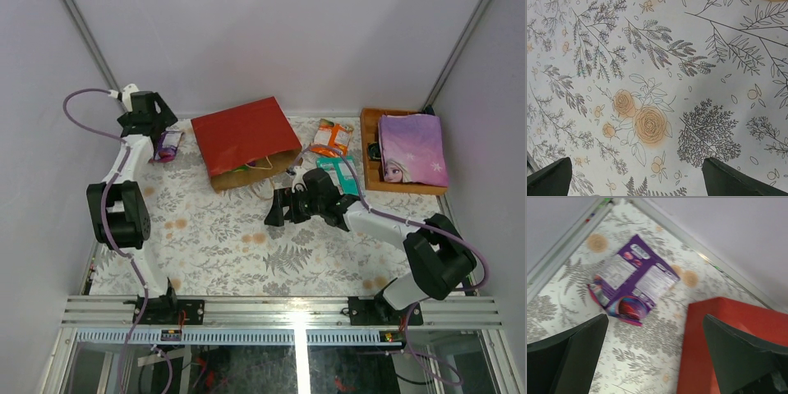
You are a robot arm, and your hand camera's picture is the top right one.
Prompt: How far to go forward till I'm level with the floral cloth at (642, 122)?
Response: Looks like 8.9 cm.

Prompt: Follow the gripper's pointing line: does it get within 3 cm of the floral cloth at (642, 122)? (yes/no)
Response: No.

